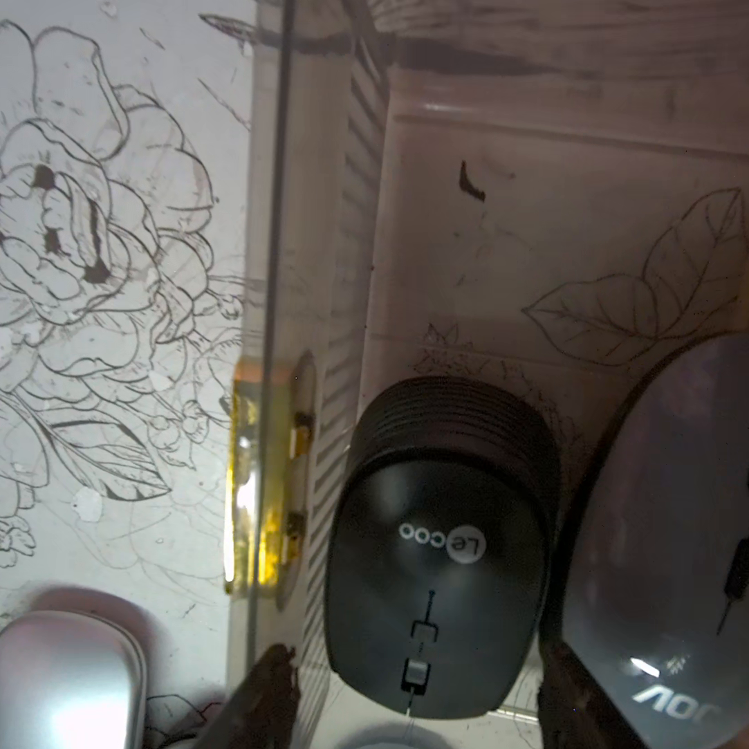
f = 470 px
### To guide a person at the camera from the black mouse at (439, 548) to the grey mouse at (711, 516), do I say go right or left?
right

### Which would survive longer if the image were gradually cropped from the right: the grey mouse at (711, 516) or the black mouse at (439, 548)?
the black mouse

